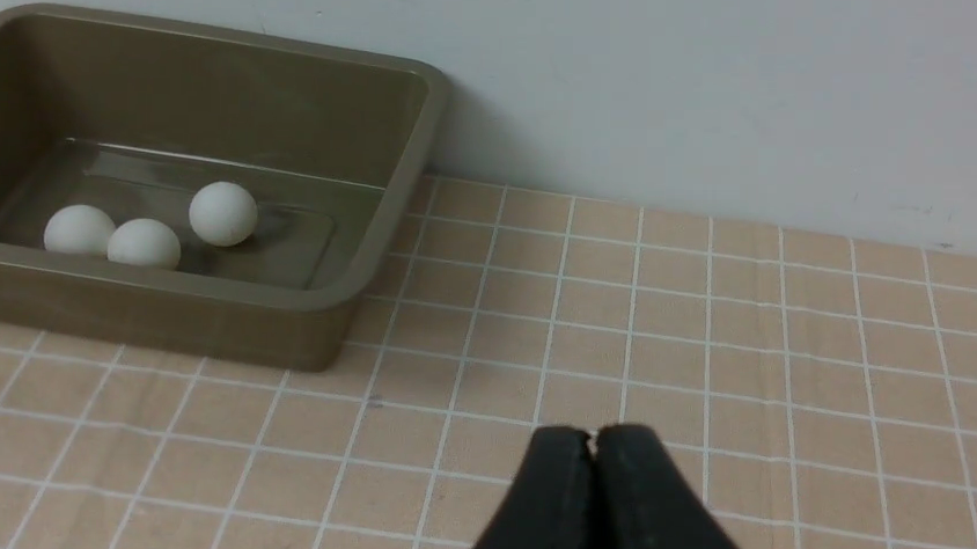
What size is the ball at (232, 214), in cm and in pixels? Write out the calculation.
Physical span: about 4.0 cm
Endpoints: (189, 214), (257, 214)
Apparent span = 257 - 189 = 68 px
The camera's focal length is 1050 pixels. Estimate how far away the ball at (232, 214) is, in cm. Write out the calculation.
Distance = focal length * physical span / apparent span = 1050 * 4.0 / 68 = 61.8 cm
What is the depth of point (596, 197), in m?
0.727
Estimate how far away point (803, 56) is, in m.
0.629
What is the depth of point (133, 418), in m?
0.565
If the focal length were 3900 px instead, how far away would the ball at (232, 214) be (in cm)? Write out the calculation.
Distance = focal length * physical span / apparent span = 3900 * 4.0 / 68 = 229.4 cm
